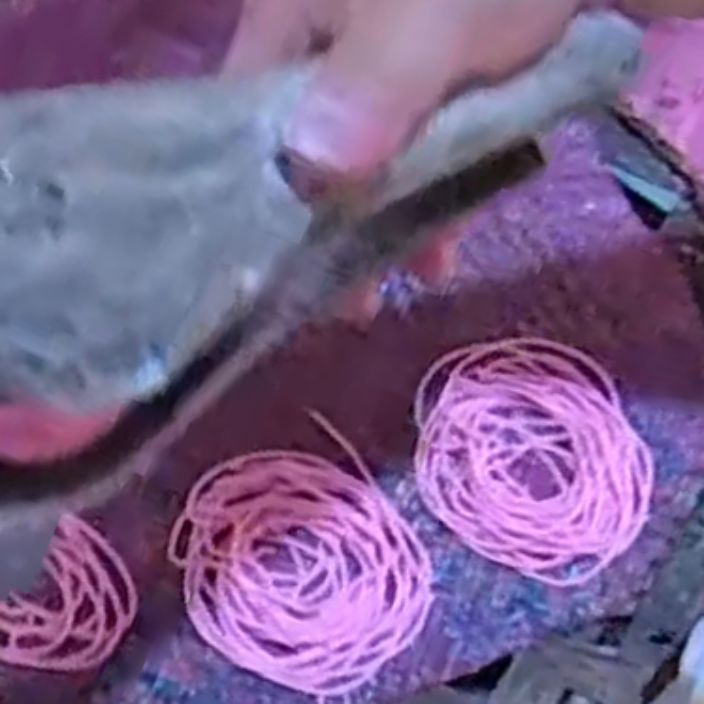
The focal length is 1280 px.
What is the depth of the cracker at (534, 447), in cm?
43.7
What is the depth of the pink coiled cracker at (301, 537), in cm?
41.9
